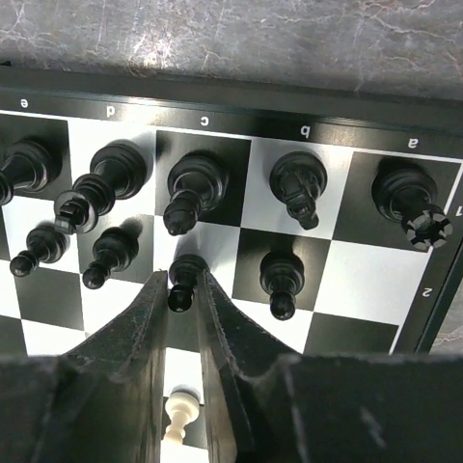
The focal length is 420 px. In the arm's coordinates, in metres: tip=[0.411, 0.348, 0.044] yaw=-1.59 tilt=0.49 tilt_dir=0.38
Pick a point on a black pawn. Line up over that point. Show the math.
Black pawn: at (186, 264)
Going straight down, the gripper lands at: (181, 281)
Gap right in the picture ≈ 0.000 m
Gap up in the picture ≈ 0.003 m
Picture right, in the arm's axes = (cos(yaw), sin(yaw)) = (cos(-1.59), sin(-1.59)) = (-0.019, -1.000)
Picture up, in the arm's axes = (-sin(yaw), cos(yaw)) = (1.000, -0.019)
Move = gap right × picture right + gap up × picture up = 0.000 × (-0.019, -1.000) + 0.003 × (1.000, -0.019) = (0.003, 0.000) m
Goal = tip + move = (0.411, 0.348) + (0.003, 0.000) = (0.414, 0.348) m
Length of the move = √(0.003² + 0.000²) = 0.003 m
Already lined up (within 0.02 m)? 0.003 < 0.02, so yes
